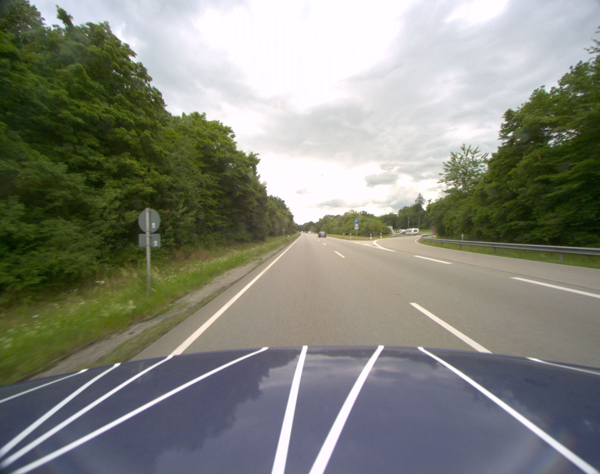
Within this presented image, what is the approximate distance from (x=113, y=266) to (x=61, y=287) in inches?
94.2

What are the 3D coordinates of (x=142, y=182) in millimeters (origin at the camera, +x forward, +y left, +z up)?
(10563, 7288, 2544)

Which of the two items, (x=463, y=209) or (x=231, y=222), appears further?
(x=463, y=209)

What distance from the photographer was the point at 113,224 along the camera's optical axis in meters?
8.66

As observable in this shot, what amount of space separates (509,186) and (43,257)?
24773 millimetres

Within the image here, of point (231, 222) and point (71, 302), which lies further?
point (231, 222)

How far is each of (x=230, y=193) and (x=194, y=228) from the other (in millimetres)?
6656

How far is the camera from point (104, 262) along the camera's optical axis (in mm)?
8109

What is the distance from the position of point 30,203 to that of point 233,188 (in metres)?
13.3

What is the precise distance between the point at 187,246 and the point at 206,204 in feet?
12.8

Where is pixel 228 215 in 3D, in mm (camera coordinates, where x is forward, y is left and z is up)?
(20199, 6403, 1959)

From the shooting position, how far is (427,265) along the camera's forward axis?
32.3 ft

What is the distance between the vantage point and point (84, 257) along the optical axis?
7.47m

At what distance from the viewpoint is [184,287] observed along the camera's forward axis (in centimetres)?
663

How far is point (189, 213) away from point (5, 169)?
7.89 m

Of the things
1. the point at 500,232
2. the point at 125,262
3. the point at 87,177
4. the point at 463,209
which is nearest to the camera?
the point at 87,177

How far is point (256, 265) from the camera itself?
39.6 feet

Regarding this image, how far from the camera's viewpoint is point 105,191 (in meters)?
9.29

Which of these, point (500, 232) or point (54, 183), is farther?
point (500, 232)

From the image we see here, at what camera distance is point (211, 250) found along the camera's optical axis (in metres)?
17.1

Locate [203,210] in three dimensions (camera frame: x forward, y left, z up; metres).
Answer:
(17.45, 7.39, 2.06)

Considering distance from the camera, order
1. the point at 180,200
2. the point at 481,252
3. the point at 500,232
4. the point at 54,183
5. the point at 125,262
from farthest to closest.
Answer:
the point at 500,232 > the point at 481,252 > the point at 180,200 > the point at 125,262 > the point at 54,183

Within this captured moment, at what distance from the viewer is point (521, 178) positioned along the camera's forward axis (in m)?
15.0
